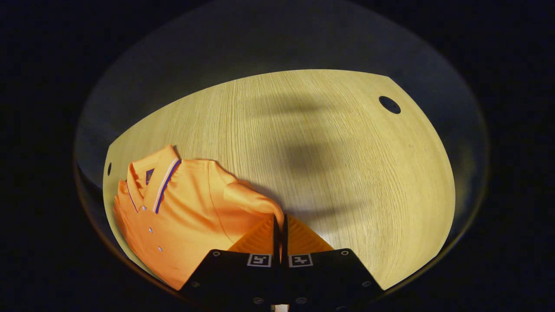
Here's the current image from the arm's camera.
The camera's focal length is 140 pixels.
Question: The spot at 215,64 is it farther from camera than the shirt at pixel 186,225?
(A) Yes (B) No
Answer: (A) Yes

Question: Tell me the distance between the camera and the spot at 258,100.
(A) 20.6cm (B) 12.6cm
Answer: (A) 20.6cm

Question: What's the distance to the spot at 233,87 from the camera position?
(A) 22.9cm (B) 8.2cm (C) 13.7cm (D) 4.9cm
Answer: (A) 22.9cm

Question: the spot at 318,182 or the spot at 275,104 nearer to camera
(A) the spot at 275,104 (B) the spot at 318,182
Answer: (B) the spot at 318,182

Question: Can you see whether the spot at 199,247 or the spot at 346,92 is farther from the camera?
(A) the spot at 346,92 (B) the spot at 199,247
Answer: (A) the spot at 346,92

